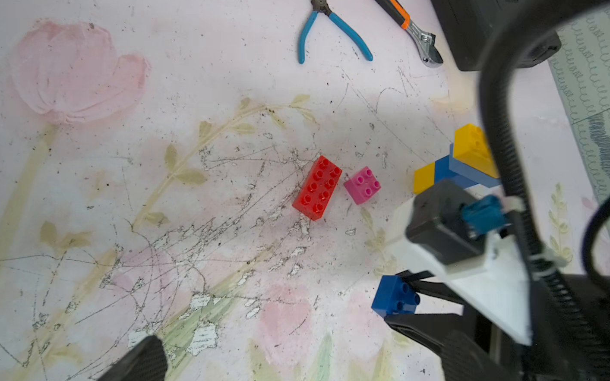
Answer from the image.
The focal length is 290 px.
How far away does pixel <90, 373> sit from the point where this was shot (centimeters)? Round it. Write numbers in words.
Answer: twenty-three centimetres
Work out how far pixel <220, 186> is from the camera's viewpoint. Measure in centimeters. Round it. Write numbers in words.
Answer: thirty centimetres
I'd like the distance from the camera to pixel <102, 173>. Measure in centimeters. Round it. Write numbers in words.
Answer: twenty-seven centimetres
So how far away from us is pixel <64, 174> in this picture (centimeters)? Round it. Write numbers in words.
Answer: twenty-five centimetres
